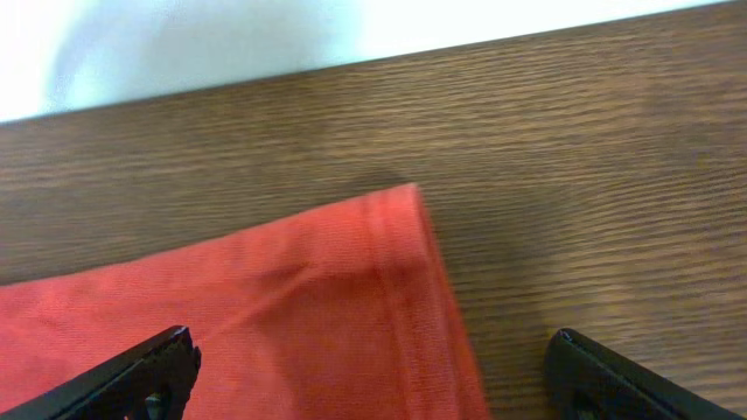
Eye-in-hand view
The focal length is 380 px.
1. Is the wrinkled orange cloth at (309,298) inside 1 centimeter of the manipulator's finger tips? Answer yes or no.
no
